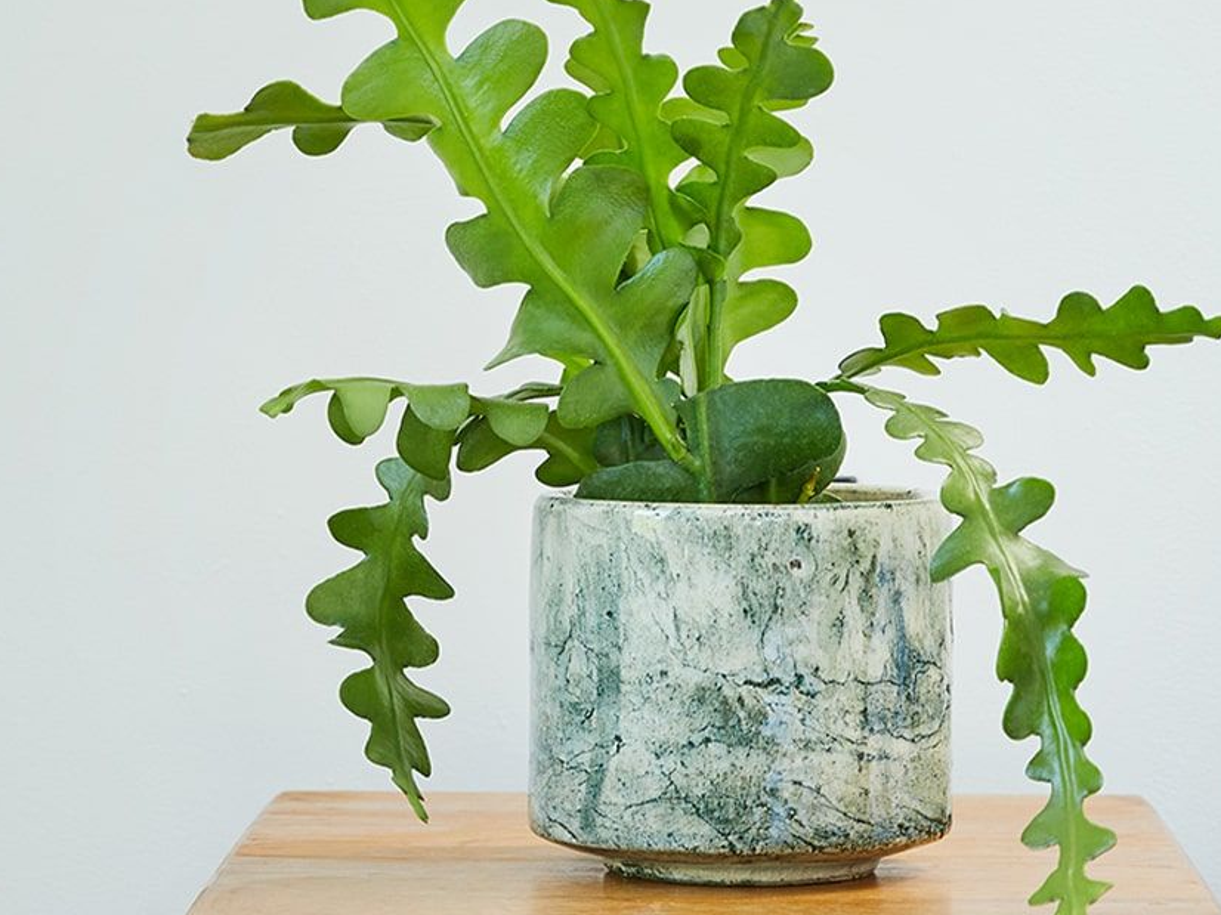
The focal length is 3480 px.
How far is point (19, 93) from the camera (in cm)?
152.7
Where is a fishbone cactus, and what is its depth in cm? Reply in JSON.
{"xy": [648, 311], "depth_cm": 123.2}
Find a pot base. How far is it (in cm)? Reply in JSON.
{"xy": [747, 871], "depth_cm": 125.4}
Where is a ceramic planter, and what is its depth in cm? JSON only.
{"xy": [742, 683], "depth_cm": 123.4}
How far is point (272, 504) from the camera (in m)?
1.538
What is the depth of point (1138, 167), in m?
1.544
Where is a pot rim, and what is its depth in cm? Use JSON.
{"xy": [763, 510], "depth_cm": 123.6}
